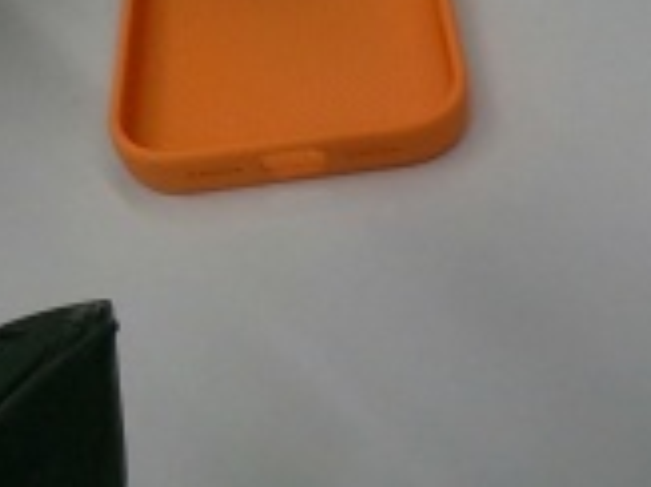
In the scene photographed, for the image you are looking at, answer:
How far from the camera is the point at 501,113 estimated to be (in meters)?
0.187

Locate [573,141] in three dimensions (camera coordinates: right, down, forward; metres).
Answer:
(0.053, -0.022, 0.179)

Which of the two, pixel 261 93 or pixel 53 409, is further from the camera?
pixel 261 93

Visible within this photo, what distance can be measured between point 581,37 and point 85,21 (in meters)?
0.122

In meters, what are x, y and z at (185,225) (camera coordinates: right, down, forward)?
(-0.028, -0.004, 0.182)

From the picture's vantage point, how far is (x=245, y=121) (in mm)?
196

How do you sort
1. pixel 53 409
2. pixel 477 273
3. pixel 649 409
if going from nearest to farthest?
pixel 53 409, pixel 649 409, pixel 477 273

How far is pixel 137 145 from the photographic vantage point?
18.6 centimetres

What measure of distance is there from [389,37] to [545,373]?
9.4cm

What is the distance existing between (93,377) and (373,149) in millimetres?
106

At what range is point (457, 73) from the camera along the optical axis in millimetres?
185

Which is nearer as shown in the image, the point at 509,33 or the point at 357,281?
the point at 357,281

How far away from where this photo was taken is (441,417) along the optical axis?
0.147m

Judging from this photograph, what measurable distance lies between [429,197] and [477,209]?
1.0cm

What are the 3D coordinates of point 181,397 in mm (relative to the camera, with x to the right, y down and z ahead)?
(-25, 27, 158)

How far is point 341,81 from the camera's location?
0.199 metres

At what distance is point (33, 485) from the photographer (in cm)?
7.4

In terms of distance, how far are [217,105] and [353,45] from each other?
35 millimetres

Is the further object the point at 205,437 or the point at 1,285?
the point at 1,285

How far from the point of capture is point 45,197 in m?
0.192

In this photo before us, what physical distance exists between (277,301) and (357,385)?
0.95 inches

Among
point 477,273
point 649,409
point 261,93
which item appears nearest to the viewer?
point 649,409

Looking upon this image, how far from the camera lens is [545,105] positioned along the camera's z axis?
18.7 cm
